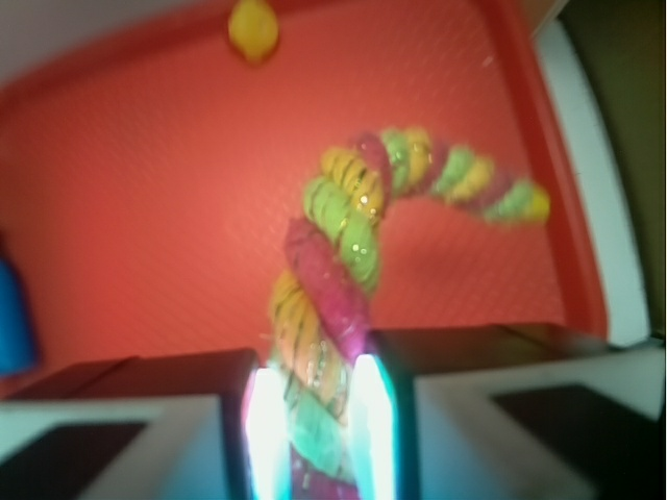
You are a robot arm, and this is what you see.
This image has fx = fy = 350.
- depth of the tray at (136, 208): 224 millimetres
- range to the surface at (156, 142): 225 millimetres
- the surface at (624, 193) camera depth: 203 millimetres
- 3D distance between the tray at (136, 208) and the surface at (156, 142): 47 millimetres
